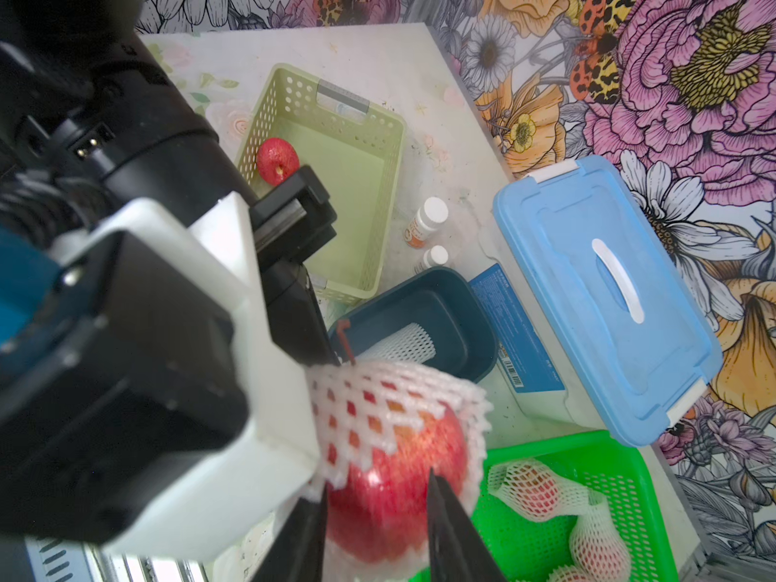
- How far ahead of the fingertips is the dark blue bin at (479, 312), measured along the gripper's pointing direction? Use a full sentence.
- The forward offset of the dark blue bin at (479, 312) from the gripper's fingertips along the gripper's axis is 0.374m.
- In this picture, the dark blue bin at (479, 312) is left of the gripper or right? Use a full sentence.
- With respect to the fingers, the dark blue bin at (479, 312) is located on the right.
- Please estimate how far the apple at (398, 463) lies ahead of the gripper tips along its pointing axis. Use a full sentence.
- Projected onto the approach axis, the distance from the fingertips to the apple at (398, 463) comes to 0.007m.
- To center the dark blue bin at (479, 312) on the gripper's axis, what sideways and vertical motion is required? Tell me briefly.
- You'd move 0.152m to the right and 0.143m down.
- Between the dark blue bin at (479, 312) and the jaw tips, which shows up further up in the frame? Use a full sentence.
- In the frame, the dark blue bin at (479, 312) appears further up.
